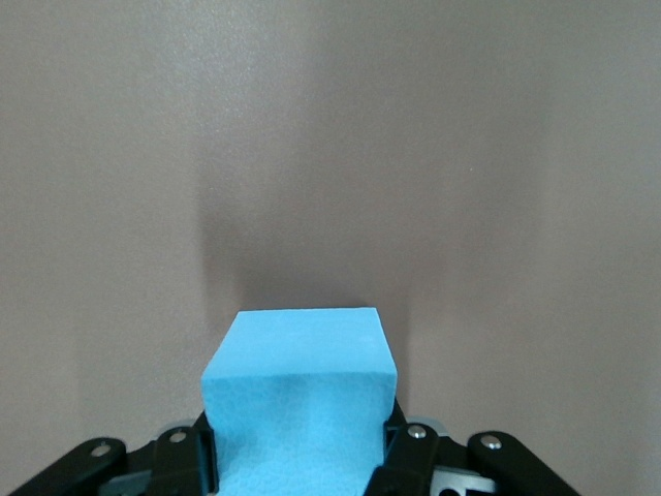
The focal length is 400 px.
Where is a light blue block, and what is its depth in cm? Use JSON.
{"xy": [300, 382], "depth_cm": 11.9}
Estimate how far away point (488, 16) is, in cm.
16.1
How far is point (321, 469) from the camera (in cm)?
12.4
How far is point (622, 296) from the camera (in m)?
0.18
